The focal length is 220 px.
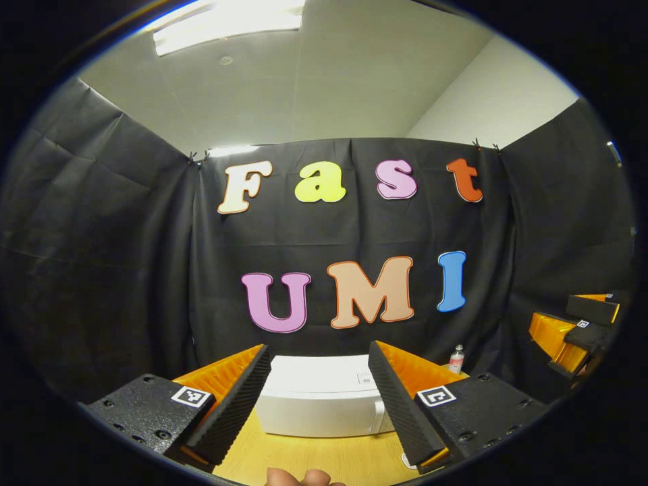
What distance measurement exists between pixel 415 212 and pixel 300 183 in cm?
52.1

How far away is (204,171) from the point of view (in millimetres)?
992

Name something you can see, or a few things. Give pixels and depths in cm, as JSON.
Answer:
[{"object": "white microwave", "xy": [319, 398], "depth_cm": 35.1}]

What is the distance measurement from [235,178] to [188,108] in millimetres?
1638

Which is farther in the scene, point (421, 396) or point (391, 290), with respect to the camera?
point (391, 290)

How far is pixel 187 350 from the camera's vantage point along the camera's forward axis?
2.346 ft

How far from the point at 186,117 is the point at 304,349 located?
261.7cm

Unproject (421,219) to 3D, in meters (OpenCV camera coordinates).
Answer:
(0.400, -0.109, 0.817)

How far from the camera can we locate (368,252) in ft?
2.698

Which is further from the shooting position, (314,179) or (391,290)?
(314,179)

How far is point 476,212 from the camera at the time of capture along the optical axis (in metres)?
0.784

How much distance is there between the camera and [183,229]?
855mm

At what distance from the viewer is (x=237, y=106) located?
1631 mm

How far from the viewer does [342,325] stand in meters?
0.766

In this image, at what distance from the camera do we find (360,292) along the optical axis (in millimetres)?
783

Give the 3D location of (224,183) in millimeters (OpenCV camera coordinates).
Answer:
(-496, -340, 965)

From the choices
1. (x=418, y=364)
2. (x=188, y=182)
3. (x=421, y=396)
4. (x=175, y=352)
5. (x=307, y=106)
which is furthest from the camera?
(x=307, y=106)

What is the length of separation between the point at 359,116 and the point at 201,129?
1.791 meters
